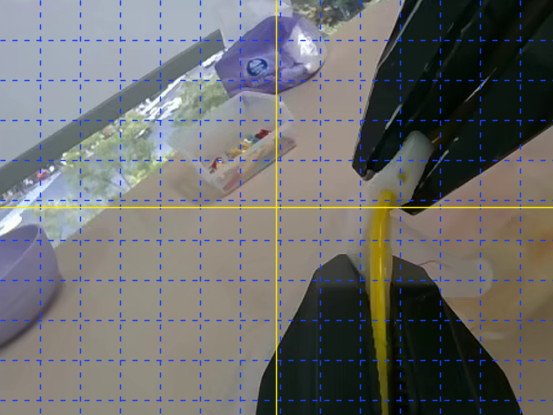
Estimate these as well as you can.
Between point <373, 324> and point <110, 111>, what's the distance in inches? 29.5
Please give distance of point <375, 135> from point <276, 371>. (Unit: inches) 1.5
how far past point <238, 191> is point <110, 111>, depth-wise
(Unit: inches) 14.3
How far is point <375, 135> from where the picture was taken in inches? 3.0
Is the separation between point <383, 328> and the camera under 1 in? No.
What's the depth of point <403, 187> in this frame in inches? 3.0
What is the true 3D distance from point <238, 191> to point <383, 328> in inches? 12.8
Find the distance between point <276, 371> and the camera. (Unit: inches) 2.5
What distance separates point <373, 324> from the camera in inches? 2.6
